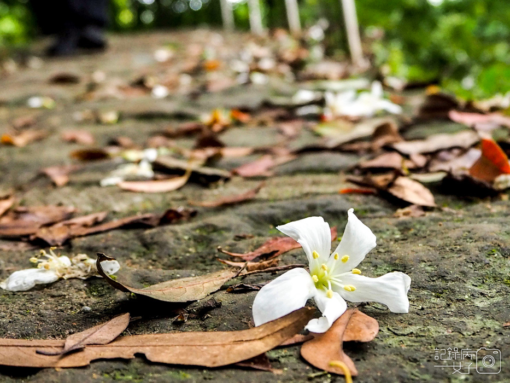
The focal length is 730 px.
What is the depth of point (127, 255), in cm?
25.7
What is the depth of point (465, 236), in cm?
23.8
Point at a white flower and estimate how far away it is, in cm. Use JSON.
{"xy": [329, 276], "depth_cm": 20.8}
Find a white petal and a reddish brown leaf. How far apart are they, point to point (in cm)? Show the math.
White petal: at (379, 290), depth ≈ 20.1 cm
Reddish brown leaf: at (174, 285), depth ≈ 22.0 cm
Offset in the image plane ≈ 5.9 cm
Depth offset = 22.0 − 20.1 = 1.9 cm
Total distance = √(offset in the image plane² + depth offset²) = √(5.9² + 1.9²) = 6.2 cm
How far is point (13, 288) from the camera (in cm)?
23.3
